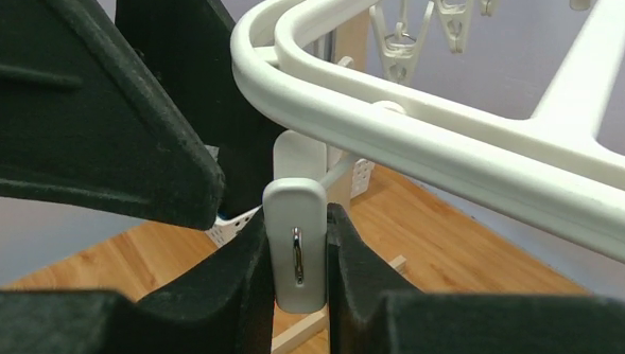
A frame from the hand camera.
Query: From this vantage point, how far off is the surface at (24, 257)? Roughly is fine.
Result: It's roughly 0.65 m from the lens.
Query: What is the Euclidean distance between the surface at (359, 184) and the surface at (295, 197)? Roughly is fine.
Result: The distance is about 0.65 m.
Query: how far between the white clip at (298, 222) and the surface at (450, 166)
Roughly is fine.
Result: My estimate is 0.04 m.
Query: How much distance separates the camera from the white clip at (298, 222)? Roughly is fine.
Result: The depth is 0.11 m.
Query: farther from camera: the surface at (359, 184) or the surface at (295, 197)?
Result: I'd go with the surface at (359, 184).
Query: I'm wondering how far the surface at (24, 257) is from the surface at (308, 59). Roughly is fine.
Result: It's about 0.68 m.
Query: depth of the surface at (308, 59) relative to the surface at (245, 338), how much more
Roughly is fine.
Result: My estimate is 0.04 m.
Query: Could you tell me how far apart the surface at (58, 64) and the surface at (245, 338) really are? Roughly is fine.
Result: ~0.06 m
